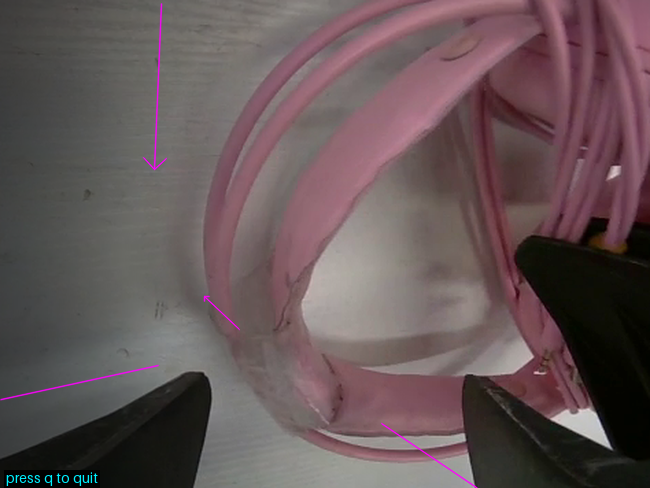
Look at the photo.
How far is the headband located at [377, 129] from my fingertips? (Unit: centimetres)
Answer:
7.0
